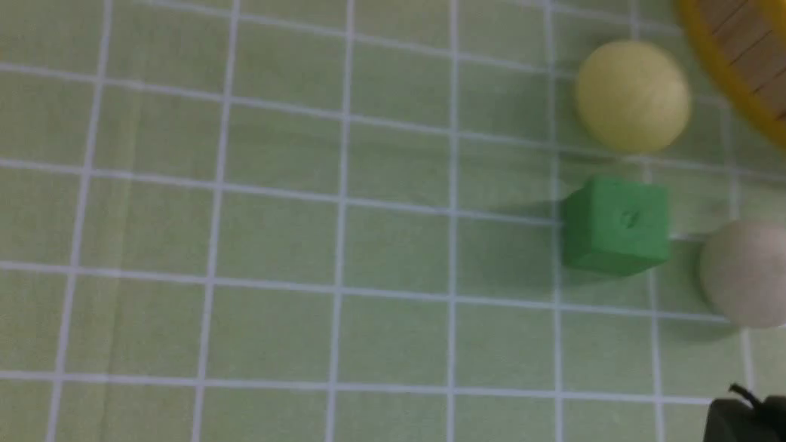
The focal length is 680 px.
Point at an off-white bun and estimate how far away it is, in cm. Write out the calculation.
Pixel: (756, 272)
Edges: (758, 221), (758, 328)
Apparent size = 328 - 221 = 107 px
True size ≈ 5.4 cm
Depth = focal length * true size / apparent size = 680 * 5.4 / 107 = 34.3 cm
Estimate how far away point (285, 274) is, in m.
0.29
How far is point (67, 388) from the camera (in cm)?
25.1
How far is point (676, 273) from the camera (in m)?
0.34
